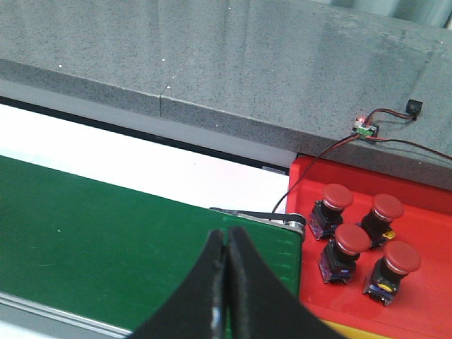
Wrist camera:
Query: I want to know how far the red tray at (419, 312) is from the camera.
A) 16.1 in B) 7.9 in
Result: A) 16.1 in
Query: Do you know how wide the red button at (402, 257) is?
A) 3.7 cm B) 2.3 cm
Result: A) 3.7 cm
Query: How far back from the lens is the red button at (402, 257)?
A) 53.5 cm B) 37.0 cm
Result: B) 37.0 cm
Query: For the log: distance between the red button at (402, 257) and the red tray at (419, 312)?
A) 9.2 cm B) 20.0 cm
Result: A) 9.2 cm
